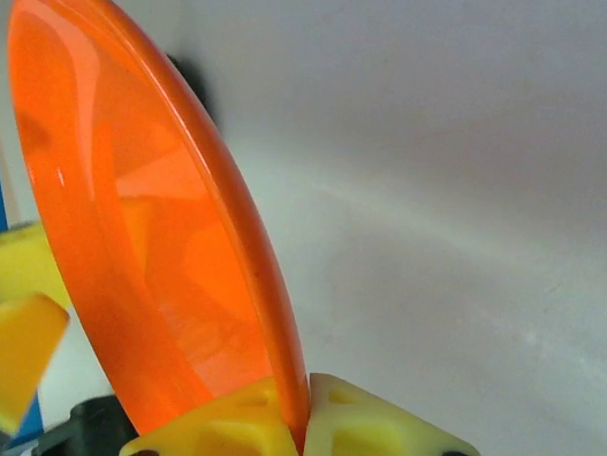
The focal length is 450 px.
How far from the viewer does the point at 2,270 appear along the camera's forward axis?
0.198 meters

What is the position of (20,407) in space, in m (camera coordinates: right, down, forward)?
(-0.087, 0.055, 0.134)

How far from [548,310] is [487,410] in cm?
6.1

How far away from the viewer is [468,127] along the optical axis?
195mm

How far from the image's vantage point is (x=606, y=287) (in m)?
0.163

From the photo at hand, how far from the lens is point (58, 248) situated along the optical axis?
0.175 metres

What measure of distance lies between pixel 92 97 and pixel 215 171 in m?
0.089

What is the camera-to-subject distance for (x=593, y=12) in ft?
0.504

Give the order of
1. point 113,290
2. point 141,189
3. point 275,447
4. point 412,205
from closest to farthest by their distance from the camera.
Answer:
1. point 275,447
2. point 141,189
3. point 113,290
4. point 412,205

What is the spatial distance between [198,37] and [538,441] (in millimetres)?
349

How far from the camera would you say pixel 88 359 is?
706mm

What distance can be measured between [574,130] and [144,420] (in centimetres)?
19.5

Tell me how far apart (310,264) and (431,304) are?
9.4 cm

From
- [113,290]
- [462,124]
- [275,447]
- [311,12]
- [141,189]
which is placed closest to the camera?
[275,447]

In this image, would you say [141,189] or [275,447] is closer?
[275,447]

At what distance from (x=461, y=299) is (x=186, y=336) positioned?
12.8cm

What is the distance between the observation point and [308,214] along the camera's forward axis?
0.290 meters

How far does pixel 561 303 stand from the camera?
0.579ft

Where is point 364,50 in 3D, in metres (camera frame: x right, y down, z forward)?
(0.031, -0.090, 0.232)

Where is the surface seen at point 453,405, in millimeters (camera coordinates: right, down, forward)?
(75, 89, 225)

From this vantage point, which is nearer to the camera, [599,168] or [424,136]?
[599,168]

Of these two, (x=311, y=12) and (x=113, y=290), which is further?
(x=311, y=12)

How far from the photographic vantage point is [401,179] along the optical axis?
228mm
